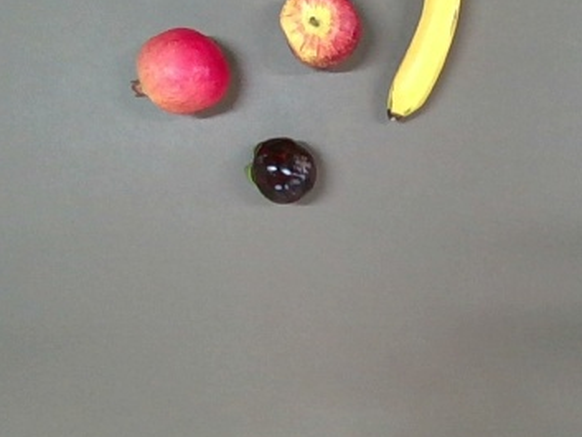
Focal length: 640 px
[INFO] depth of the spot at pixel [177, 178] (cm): 66.2
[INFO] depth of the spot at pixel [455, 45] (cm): 59.6
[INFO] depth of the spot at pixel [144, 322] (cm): 68.5
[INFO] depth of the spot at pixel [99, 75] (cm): 66.5
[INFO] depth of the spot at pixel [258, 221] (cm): 65.1
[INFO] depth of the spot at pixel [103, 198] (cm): 67.8
